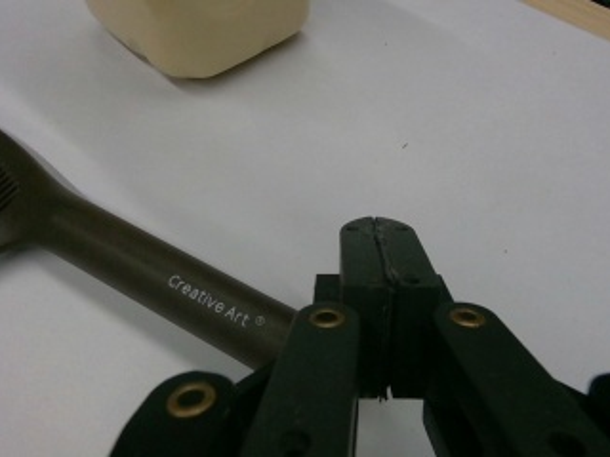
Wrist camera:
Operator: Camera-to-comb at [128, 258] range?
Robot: Approx. 4.8 inches.
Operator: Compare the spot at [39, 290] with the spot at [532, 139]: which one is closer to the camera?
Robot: The spot at [39, 290].
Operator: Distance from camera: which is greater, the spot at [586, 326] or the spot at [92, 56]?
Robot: The spot at [92, 56].
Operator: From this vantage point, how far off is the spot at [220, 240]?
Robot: Approx. 5.6 inches.
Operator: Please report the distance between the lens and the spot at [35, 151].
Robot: Approx. 6.3 inches.
